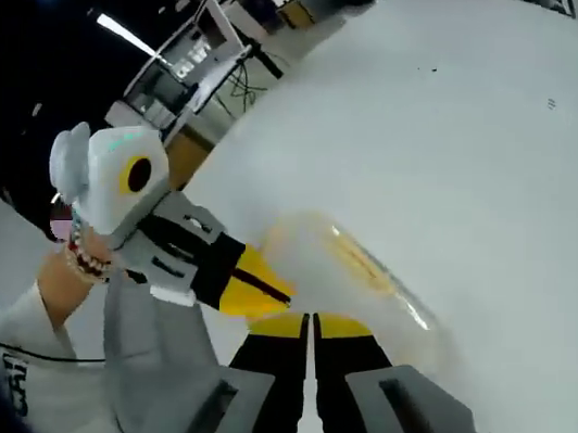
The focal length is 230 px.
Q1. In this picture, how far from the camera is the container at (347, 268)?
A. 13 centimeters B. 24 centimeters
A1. B

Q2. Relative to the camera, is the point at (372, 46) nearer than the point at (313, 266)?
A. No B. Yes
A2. A

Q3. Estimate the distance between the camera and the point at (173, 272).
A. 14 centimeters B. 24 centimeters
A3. A

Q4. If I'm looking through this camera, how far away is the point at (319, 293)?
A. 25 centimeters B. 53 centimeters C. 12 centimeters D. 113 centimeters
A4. A

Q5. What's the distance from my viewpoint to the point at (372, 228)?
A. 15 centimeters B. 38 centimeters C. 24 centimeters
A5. C

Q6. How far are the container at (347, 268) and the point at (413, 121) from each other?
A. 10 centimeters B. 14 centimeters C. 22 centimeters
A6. C

